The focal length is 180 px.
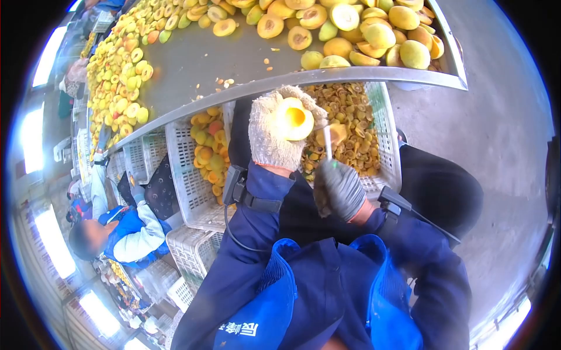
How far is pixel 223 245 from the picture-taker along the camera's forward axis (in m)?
0.333

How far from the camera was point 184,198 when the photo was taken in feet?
2.486

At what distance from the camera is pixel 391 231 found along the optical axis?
27.1 cm

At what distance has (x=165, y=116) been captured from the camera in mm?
408

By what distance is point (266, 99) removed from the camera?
231mm

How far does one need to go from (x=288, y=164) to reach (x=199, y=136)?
62.4 centimetres

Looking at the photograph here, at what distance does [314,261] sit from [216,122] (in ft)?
2.163

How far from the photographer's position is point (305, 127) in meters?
0.270

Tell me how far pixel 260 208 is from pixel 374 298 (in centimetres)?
22.4

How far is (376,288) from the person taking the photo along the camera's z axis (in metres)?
0.179

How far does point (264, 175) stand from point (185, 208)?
67.6cm

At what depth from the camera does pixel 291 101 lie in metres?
0.247

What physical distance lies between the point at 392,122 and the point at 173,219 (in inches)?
45.71

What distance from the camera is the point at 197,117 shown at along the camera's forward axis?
721 mm

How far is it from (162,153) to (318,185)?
1.012 metres

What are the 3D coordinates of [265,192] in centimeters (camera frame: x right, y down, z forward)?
(-3.3, 1.8, 28.3)

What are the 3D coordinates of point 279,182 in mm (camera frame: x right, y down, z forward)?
(-11, 2, 282)

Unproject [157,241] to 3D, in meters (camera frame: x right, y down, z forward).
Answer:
(-0.654, 0.307, 0.705)
